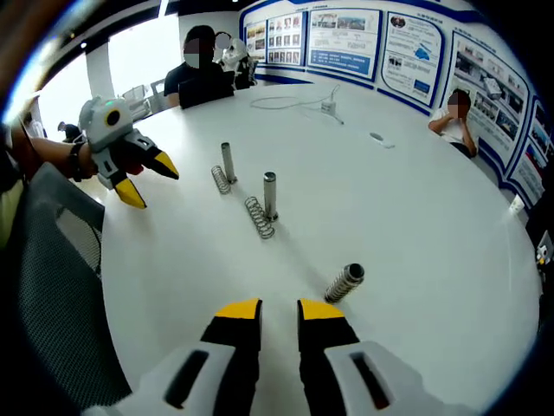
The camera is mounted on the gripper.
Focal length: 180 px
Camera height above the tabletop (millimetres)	156
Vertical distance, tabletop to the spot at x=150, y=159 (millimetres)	54
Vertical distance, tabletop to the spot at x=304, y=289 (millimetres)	0
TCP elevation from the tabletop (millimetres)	21
